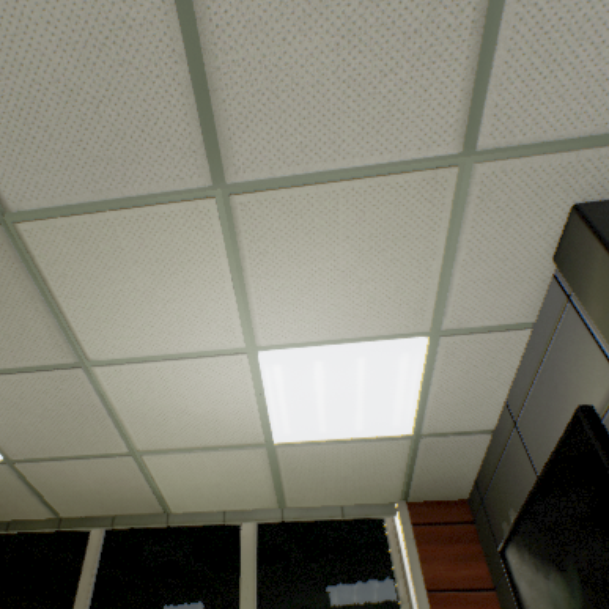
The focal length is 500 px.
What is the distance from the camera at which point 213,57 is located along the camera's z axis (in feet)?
5.99

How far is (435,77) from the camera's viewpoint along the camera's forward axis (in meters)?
1.96

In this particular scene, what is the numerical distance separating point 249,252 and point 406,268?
2.49ft

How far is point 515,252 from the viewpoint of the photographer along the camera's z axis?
2.53m

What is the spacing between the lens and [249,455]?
3575 mm

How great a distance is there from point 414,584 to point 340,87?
342 centimetres

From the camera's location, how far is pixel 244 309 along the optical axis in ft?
8.66

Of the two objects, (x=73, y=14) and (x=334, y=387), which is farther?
(x=334, y=387)

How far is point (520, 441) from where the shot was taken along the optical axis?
311 cm

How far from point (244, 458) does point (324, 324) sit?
1442mm

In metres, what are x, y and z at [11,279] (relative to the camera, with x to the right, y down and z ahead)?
(-1.47, -0.13, 2.36)

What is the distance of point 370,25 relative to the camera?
1828 mm

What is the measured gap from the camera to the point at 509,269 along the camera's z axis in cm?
259

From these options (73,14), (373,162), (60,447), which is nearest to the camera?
(73,14)

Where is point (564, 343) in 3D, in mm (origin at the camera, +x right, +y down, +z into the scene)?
(1196, 201, 2557)

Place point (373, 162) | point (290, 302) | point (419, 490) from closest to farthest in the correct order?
point (373, 162) < point (290, 302) < point (419, 490)

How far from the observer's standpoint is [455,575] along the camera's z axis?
3763 millimetres

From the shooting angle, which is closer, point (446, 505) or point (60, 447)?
point (60, 447)

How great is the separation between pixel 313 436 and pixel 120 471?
5.02ft

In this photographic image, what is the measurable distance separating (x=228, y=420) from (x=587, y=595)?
2052 mm

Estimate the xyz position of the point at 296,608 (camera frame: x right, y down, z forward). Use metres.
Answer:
(-0.07, 2.37, 3.74)

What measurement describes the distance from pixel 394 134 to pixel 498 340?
1392 millimetres

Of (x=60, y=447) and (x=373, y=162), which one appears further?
(x=60, y=447)
